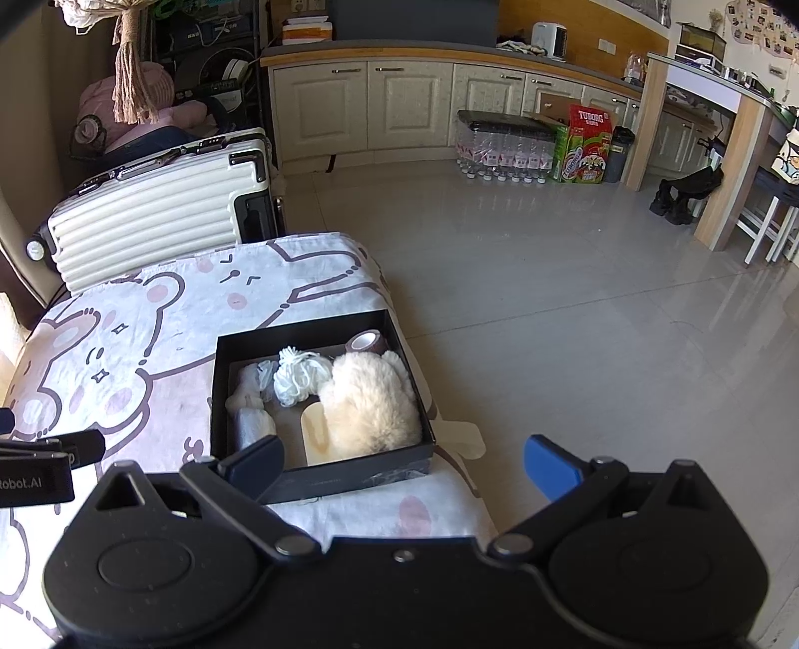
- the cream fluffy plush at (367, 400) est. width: 3 inches
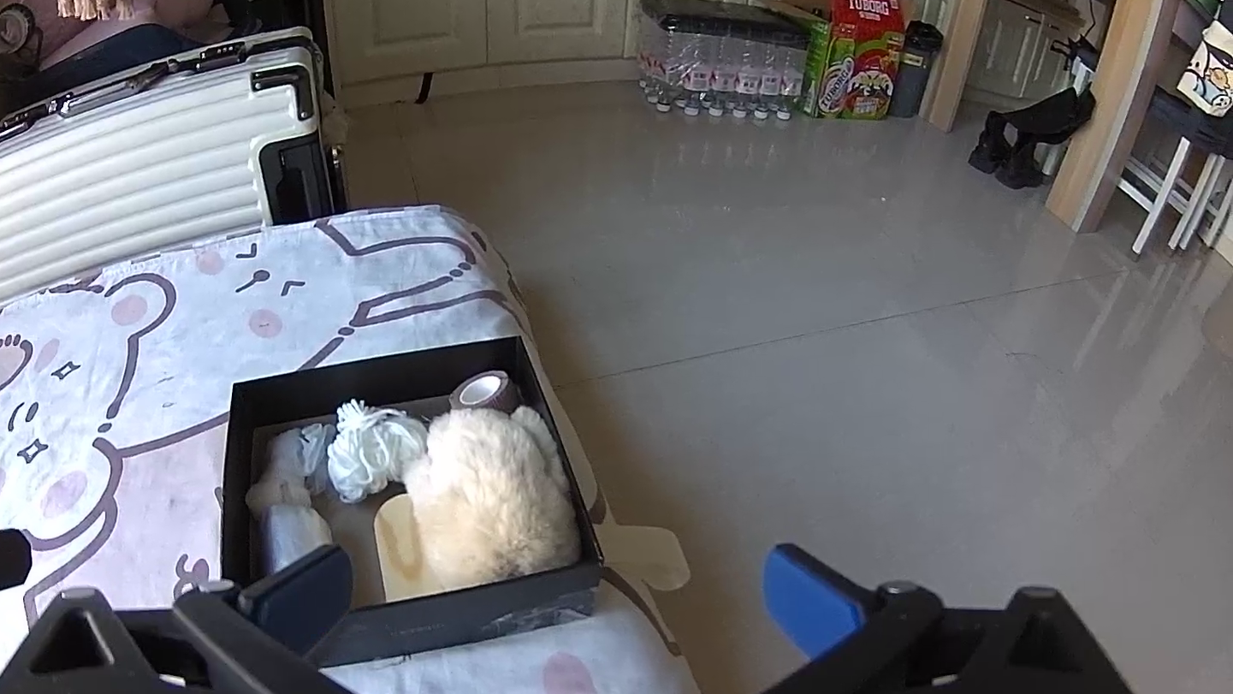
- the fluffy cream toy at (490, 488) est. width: 3 inches
